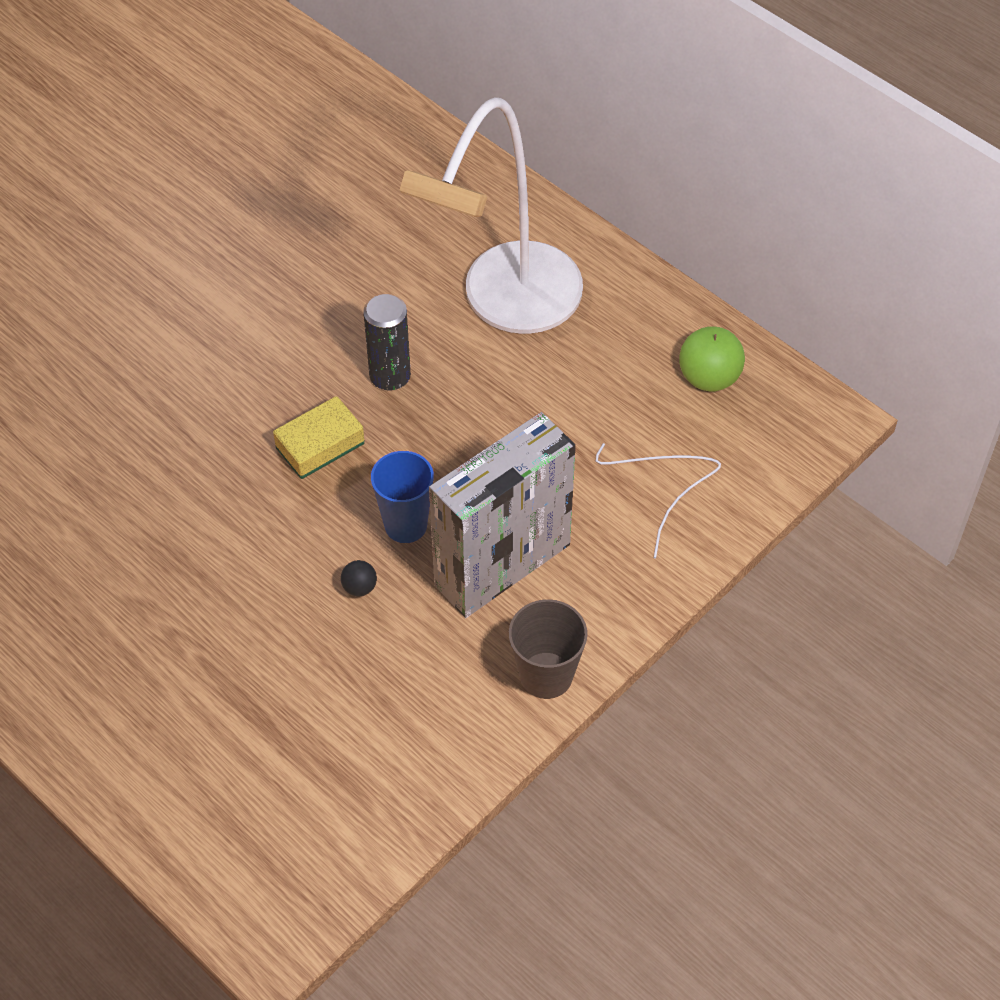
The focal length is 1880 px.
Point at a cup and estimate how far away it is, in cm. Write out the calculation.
Location: (547, 645)
Opposite edges: (539, 600), (563, 693)
Apparent size = sqrt((563 - 539)**2 + (693 - 600)**2) = 96 px
Physical size ~ 11.0 cm
Distance from the camera = focal length * physical size / apparent size = 1880 * 11.0 / 96 = 215.4 cm
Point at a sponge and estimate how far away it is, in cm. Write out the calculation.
Location: (319, 437)
Opposite edges: (283, 457), (354, 417)
Apparent size = sqrt((354 - 283)**2 + (457 - 417)**2) = 81 px
Physical size ~ 10.0 cm
Distance from the camera = focal length * physical size / apparent size = 1880 * 10.0 / 81 = 232.1 cm
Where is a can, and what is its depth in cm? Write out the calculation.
Location: (387, 342)
Opposite edges: (366, 344), (408, 340)
Apparent size = sqrt((408 - 366)**2 + (344 - 340)**2) = 42 px
Physical size ~ 5.2 cm
Distance from the camera = focal length * physical size / apparent size = 1880 * 5.2 / 42 = 232.8 cm
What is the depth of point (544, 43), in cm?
297.4
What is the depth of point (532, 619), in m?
2.124
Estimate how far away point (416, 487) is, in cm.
225.4
